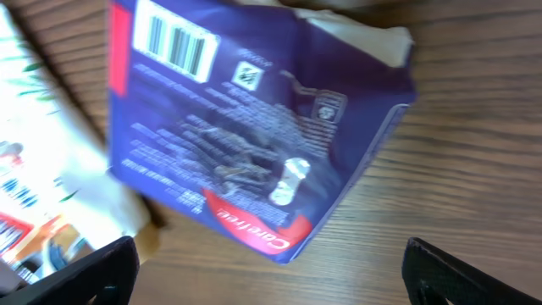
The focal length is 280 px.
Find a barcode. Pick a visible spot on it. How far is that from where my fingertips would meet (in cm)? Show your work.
Where the fingertips would meet: pixel (267, 252), depth ≈ 9.5 cm
Barcode: pixel (172, 39), depth ≈ 10.9 cm
Forward = object depth − fingertip depth = 10.9 − 9.5 = 1.4 cm
Right of the fingertips ≈ -3.8 cm
Down from the fingertips ≈ -7.9 cm
Straight-line distance = √(forward² + right² + down²) = √(1.4² + (-3.8)² + (-7.9)²) = 8.9 cm
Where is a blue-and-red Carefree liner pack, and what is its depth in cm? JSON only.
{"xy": [262, 94], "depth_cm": 11.0}
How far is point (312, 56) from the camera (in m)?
0.102
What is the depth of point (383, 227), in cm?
19.4
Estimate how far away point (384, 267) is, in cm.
21.5
